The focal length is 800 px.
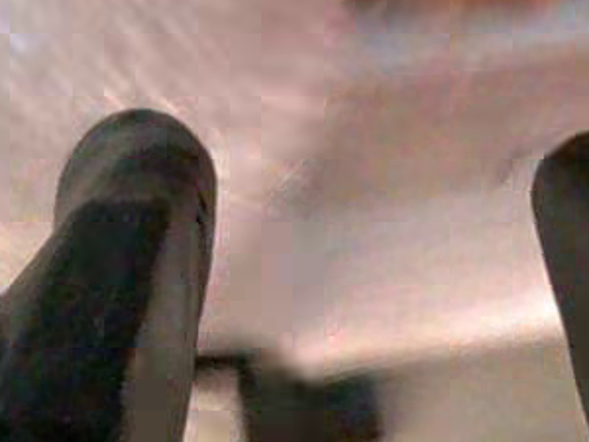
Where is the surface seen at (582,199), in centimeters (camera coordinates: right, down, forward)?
(3.3, -0.3, 9.0)

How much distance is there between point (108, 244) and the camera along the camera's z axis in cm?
6.9

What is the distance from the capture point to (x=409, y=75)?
1.175 ft

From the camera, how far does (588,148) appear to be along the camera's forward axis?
0.094 m

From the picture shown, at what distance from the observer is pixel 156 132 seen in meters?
0.095

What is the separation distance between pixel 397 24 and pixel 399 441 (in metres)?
0.392

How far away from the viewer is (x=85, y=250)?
0.068m

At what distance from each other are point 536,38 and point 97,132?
0.301 m

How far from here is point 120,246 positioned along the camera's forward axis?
2.73 inches

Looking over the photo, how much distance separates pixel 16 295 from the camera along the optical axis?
6.6 cm

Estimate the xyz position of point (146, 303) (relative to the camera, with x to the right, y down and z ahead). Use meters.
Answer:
(-0.012, 0.007, 0.067)

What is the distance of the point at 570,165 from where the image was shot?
0.095 m

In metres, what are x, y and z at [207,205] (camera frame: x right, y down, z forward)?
(-0.010, -0.002, 0.094)

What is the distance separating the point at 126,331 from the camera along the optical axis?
0.064 meters
